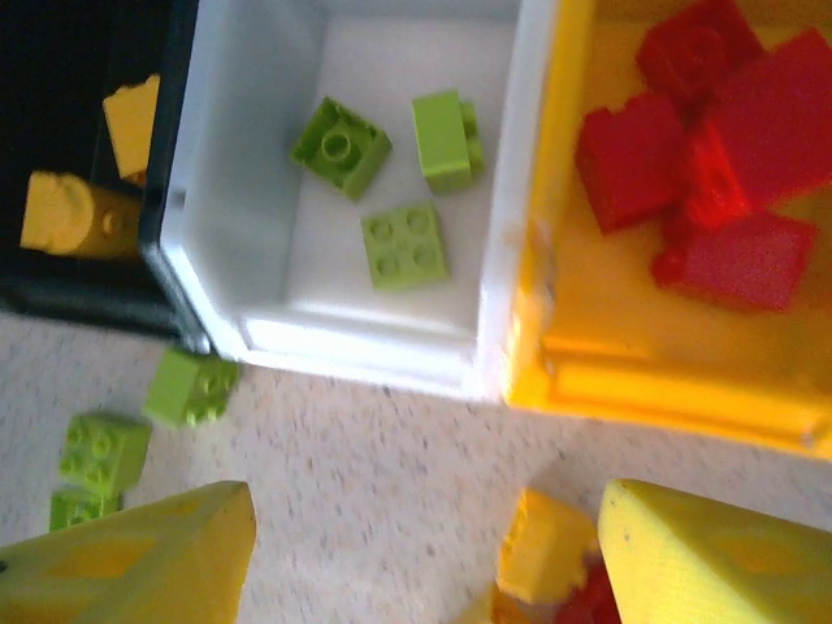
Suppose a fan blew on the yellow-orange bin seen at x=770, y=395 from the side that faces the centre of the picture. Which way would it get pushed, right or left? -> right
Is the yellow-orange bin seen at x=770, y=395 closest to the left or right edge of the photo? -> right
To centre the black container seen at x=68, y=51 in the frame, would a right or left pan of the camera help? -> left
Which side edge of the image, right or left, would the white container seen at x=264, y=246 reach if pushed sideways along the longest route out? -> right
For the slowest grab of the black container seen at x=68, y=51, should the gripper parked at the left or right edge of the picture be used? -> right
